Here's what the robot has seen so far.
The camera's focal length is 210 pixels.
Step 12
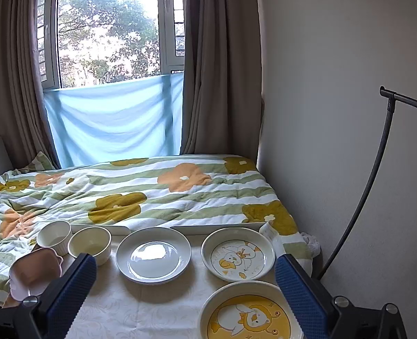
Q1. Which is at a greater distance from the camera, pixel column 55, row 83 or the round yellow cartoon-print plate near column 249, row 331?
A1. Pixel column 55, row 83.

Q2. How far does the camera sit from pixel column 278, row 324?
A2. About 0.30 meters.

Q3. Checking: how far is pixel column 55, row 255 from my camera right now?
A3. About 0.36 meters.

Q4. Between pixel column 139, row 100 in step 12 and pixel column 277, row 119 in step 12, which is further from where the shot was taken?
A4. Pixel column 139, row 100 in step 12.

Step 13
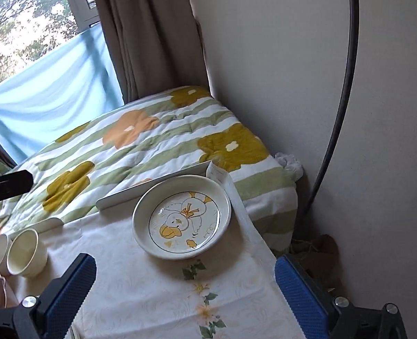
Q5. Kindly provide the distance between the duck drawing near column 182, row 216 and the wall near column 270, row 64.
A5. About 0.66 meters.

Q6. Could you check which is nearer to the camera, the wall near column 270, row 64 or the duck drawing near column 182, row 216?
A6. The duck drawing.

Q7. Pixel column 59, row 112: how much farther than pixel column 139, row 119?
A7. About 0.20 meters.

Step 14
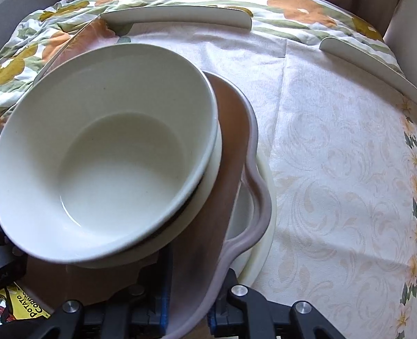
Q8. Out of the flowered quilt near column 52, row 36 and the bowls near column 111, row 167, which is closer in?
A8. The bowls.

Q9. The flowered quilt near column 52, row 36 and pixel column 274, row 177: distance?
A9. About 1.05 meters.

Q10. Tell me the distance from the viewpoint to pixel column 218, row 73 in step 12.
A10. About 1.37 meters.

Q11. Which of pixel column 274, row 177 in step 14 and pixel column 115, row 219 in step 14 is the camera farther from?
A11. Pixel column 274, row 177 in step 14.

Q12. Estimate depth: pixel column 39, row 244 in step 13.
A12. About 0.31 meters.

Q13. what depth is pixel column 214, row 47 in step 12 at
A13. About 1.29 meters.

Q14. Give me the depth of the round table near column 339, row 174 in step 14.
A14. About 0.17 meters.

